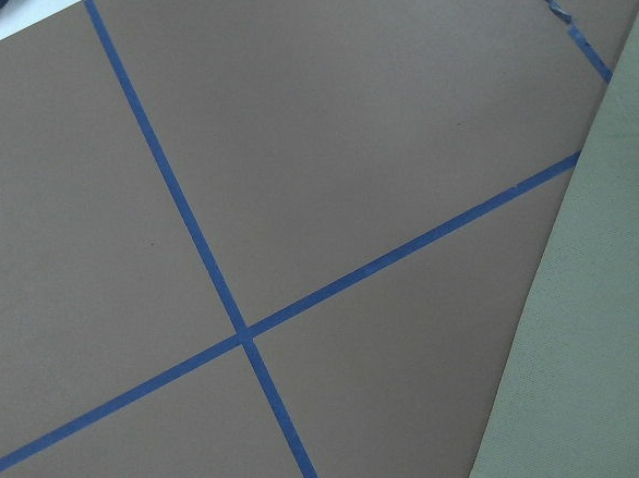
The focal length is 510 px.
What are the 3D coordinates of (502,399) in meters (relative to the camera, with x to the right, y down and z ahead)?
(0.144, 0.126, 0.394)

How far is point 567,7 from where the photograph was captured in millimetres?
488

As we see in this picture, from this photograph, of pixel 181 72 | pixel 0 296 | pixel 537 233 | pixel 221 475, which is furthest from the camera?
pixel 181 72

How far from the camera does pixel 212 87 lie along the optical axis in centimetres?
49.9

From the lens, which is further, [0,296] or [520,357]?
[0,296]

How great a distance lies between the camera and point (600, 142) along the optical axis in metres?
0.446

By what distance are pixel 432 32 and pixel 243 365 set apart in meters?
0.359

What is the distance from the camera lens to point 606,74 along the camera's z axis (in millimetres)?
465

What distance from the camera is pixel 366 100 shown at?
1.573ft

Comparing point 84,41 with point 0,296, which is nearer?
point 0,296

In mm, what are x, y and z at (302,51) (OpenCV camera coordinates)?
(-16, -184, 501)

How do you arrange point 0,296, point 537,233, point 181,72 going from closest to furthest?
point 537,233 → point 0,296 → point 181,72

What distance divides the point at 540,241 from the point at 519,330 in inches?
3.12

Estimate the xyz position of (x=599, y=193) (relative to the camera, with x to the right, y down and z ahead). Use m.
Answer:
(0.241, -0.039, 0.433)

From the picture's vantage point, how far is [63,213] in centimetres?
47.5

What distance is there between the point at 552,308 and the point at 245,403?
262 mm

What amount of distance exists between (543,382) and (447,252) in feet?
0.420

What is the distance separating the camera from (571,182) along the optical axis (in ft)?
1.438

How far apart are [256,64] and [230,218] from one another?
0.522ft

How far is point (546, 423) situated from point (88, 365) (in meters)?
0.377

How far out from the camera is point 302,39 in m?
0.505

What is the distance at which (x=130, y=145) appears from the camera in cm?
48.9

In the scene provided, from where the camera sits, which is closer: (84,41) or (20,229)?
(20,229)
